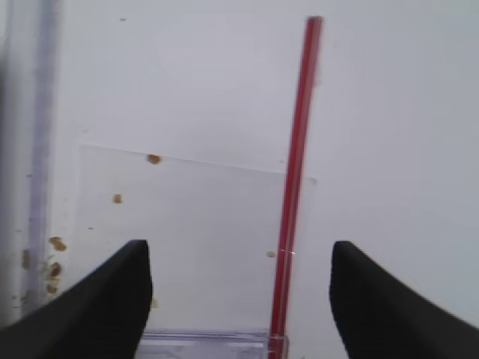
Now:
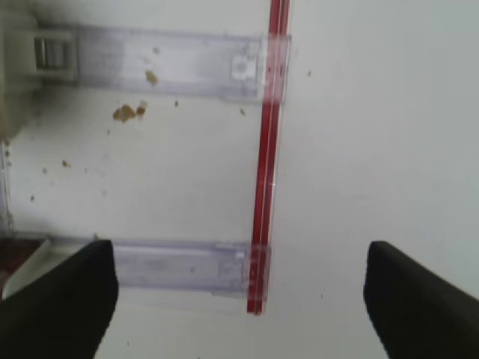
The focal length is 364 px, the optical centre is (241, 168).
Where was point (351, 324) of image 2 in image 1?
out of view
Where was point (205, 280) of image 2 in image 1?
out of view
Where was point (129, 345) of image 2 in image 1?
out of view
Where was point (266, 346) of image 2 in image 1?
out of view
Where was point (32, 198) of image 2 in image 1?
out of view
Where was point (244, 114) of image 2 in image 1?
out of view
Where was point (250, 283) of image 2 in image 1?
out of view
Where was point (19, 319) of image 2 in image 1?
on the gripper
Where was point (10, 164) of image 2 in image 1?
out of view
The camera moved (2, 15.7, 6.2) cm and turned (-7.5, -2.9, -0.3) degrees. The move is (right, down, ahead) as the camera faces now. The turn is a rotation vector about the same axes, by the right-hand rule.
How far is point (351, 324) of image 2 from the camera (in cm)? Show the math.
Same point in image 1: out of view, so can't triangulate
Depth by eye ~ 25.3 cm
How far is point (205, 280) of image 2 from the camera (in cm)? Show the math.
Same point in image 1: out of view, so can't triangulate
Depth by eye ~ 24.3 cm
